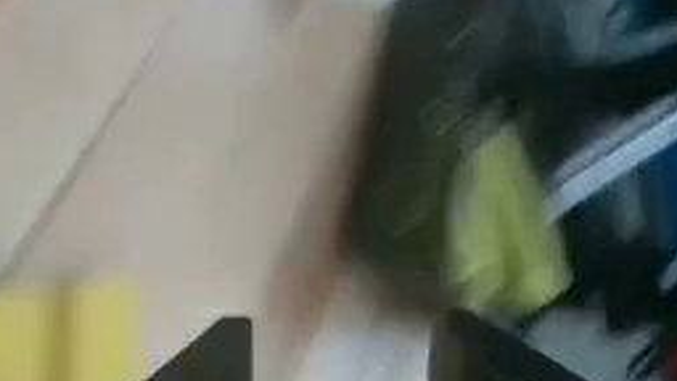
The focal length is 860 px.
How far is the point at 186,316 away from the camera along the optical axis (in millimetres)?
267

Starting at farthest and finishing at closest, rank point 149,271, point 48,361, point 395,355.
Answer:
point 395,355 → point 149,271 → point 48,361

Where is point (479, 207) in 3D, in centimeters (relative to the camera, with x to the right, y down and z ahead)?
(5.7, 0.7, 35.4)

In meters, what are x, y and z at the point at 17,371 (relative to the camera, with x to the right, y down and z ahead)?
(-0.078, 0.044, 0.202)

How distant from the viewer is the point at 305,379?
334 mm

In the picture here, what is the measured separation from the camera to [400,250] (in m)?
0.332

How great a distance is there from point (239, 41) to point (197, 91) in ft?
0.100

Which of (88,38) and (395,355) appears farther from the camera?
(395,355)

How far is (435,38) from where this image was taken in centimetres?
35.4

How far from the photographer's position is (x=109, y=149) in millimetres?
237

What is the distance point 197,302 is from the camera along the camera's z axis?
10.74 inches

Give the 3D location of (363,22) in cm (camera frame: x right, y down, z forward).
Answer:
(1.0, -7.4, 38.2)

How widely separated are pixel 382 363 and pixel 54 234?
21.3cm

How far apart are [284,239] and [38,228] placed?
0.121m

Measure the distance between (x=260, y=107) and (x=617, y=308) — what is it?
0.483 metres

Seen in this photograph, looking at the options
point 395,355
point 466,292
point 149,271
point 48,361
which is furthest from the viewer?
point 395,355

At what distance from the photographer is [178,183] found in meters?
0.265

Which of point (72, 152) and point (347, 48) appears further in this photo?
point (347, 48)

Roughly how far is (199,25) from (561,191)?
31.0 cm

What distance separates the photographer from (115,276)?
0.782ft

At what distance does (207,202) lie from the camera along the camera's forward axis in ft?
0.911

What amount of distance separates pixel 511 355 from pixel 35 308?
0.491 feet
